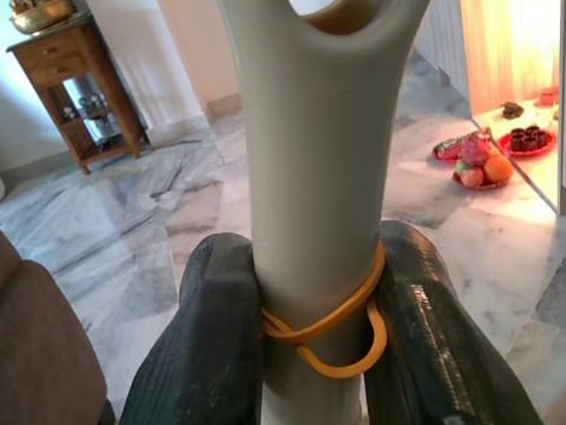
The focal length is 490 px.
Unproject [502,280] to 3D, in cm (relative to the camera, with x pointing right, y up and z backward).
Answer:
(50.0, -15.5, -113.0)

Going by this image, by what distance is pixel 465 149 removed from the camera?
1.446 m

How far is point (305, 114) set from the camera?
0.062m

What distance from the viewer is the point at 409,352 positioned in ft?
0.203

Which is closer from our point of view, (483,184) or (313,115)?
(313,115)

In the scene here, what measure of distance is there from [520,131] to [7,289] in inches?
56.49

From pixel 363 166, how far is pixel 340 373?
3.1 cm

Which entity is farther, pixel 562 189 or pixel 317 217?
pixel 562 189

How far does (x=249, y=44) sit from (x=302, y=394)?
5.9cm

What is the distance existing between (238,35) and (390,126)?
0.024 meters

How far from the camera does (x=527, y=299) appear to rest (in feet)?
3.486

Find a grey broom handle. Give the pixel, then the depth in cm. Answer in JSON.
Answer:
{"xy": [311, 182], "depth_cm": 6.6}

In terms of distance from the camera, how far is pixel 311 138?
0.063 metres

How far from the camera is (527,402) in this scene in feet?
0.194

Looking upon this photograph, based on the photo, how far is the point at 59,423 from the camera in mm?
851

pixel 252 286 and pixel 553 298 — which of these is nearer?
pixel 252 286

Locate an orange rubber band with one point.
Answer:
(323, 332)

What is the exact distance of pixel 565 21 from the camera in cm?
102.9

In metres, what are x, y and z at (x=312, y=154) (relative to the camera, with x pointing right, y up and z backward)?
(0.004, 0.008, -0.064)
